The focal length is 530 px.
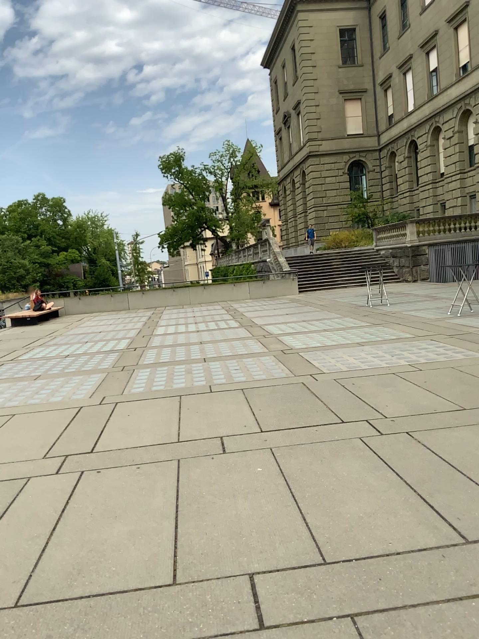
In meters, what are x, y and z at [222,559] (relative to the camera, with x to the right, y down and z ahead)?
(-0.09, 1.24, 2.72)

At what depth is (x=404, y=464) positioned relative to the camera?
3730 mm

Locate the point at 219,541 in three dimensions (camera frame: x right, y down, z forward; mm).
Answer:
(-114, 1218, 2887)

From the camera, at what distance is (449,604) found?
2.24 metres

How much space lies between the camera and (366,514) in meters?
3.06

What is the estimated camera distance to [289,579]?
250 centimetres

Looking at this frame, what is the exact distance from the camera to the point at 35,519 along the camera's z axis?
131 inches

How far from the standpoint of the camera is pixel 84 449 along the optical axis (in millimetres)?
4574

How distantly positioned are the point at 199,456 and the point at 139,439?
0.79 m

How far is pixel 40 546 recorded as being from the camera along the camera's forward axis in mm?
2988

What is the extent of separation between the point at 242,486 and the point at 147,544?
841mm

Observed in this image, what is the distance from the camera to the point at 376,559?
260 centimetres

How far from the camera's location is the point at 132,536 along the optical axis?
302cm

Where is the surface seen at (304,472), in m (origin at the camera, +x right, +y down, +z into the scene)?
(0.45, 1.08, 3.73)

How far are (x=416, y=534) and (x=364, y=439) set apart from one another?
1.48m
